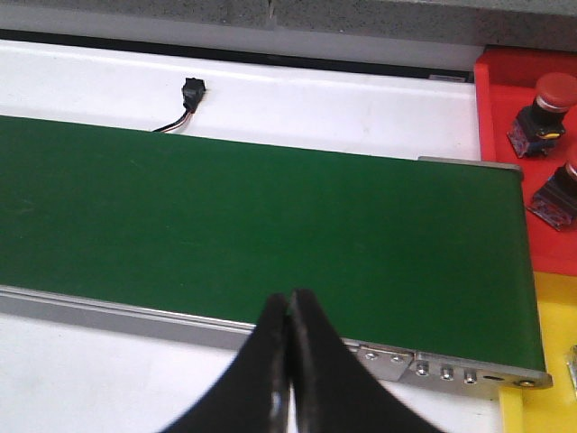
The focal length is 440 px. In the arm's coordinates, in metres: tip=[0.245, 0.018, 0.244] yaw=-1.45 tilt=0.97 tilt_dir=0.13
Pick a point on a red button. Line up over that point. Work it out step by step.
Red button: pixel (555, 87)
Going straight down, the gripper lands at: (305, 431)
Error right in the image ~ 0.215 m
Error up in the image ~ 0.248 m
Image right, in the arm's axes = (cos(yaw), sin(yaw)) = (cos(-1.45), sin(-1.45)) = (0.121, -0.993)
Image up, in the arm's axes = (-sin(yaw), cos(yaw)) = (0.993, 0.121)
Move = error right * image right + error up * image up = 0.215 * (0.121, -0.993) + 0.248 * (0.993, 0.121) = (0.272, -0.183) m
Target = tip + move = (0.245, 0.018) + (0.272, -0.183) = (0.517, -0.165) m
Distance to move = sqrt(0.272**2 + (-0.183)**2) = 0.328 m
Lined up before moving (within 0.02 m)? 0.328 >= 0.02, so no
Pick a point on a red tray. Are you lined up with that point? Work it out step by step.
Red tray: pixel (508, 72)
Going straight down, the gripper lands at: (305, 431)
Error right in the image ~ 0.221 m
Error up in the image ~ 0.335 m
Image right, in the arm's axes = (cos(yaw), sin(yaw)) = (cos(-1.45), sin(-1.45)) = (0.121, -0.993)
Image up, in the arm's axes = (-sin(yaw), cos(yaw)) = (0.993, 0.121)
Move = error right * image right + error up * image up = 0.221 * (0.121, -0.993) + 0.335 * (0.993, 0.121) = (0.359, -0.179) m
Target = tip + move = (0.245, 0.018) + (0.359, -0.179) = (0.604, -0.161) m
Distance to move = sqrt(0.359**2 + (-0.179)**2) = 0.401 m
Lined up (within 0.02 m)? 0.401 >= 0.02, so no
